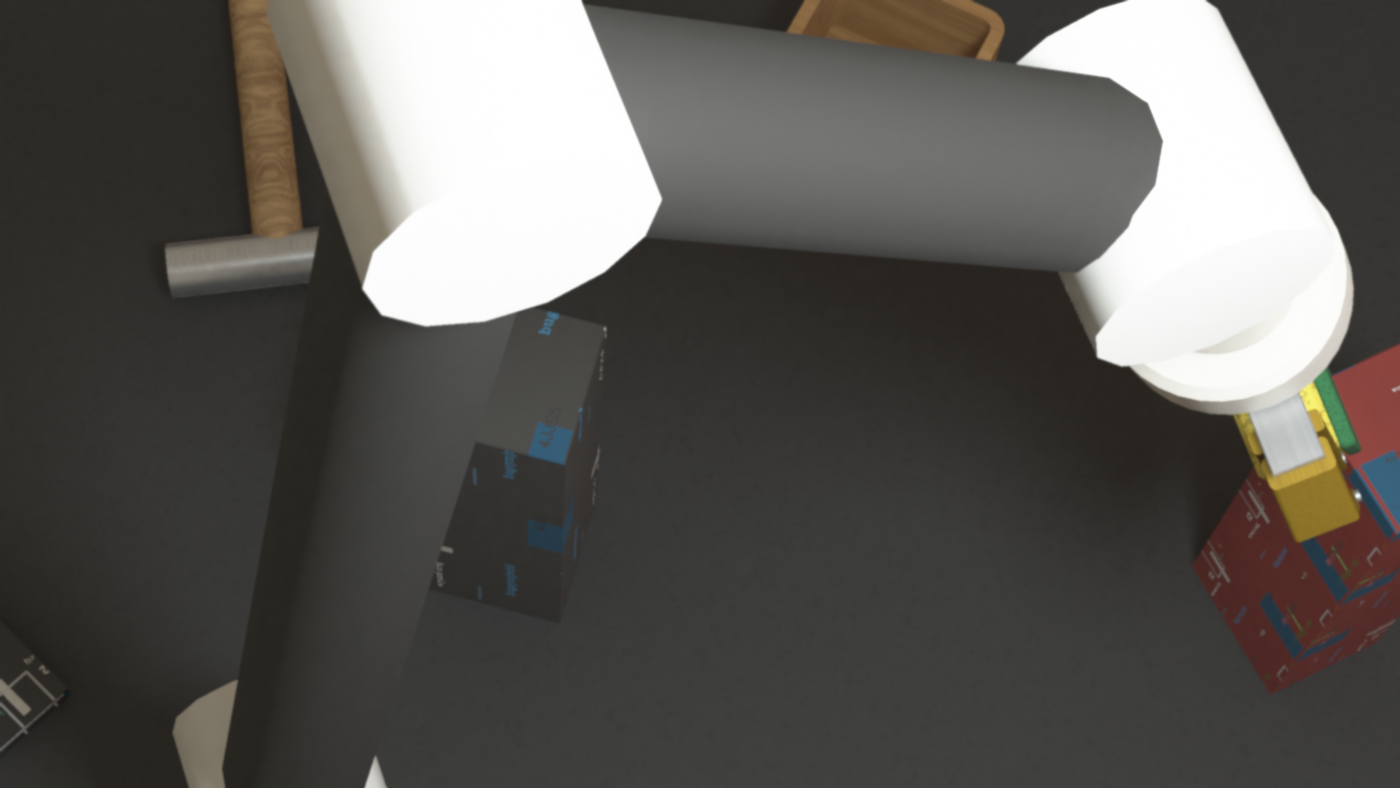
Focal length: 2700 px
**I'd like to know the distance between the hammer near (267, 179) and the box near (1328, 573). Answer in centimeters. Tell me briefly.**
Straight-line distance, the hammer near (267, 179) to the box near (1328, 573): 55.3cm.

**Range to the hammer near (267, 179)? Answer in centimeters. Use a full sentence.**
In camera coordinates, the hammer near (267, 179) has a depth of 135.5cm.

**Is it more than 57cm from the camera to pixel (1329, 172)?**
yes

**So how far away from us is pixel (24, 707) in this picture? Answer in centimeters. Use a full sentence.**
In camera coordinates, pixel (24, 707) has a depth of 124.9cm.

